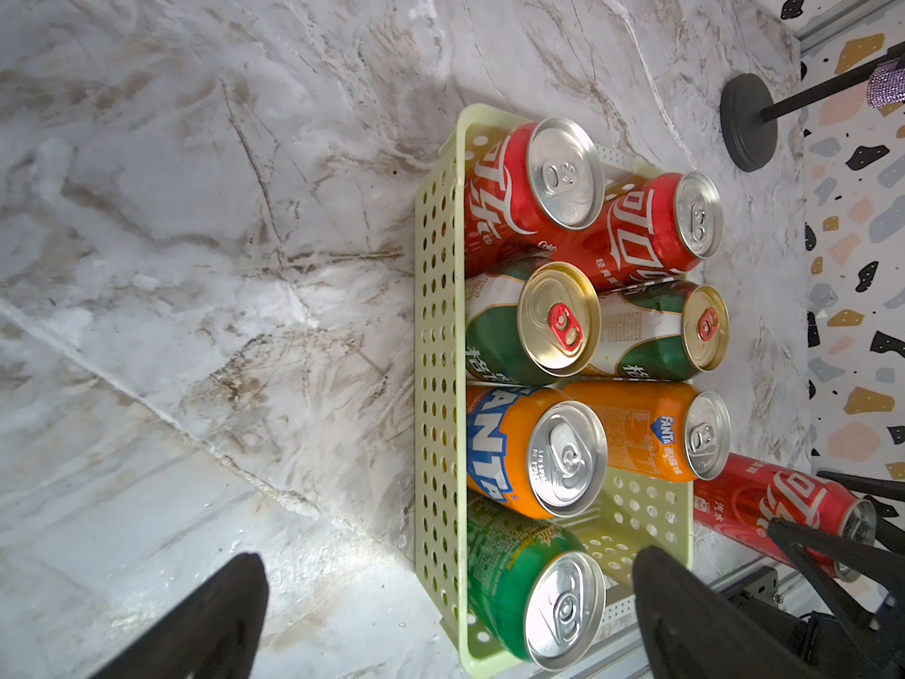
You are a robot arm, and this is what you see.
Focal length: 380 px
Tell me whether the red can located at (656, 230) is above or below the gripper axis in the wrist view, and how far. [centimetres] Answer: up: 4.5
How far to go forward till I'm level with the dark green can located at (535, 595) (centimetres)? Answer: 5.1
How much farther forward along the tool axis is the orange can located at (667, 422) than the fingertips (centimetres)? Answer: 13.9
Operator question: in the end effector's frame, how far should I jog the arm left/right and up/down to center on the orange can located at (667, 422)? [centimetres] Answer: right: 14.2, down: 6.1
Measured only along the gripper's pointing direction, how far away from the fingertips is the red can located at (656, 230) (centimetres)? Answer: 18.7
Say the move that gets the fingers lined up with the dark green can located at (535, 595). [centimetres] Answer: right: 4.1, down: 8.9
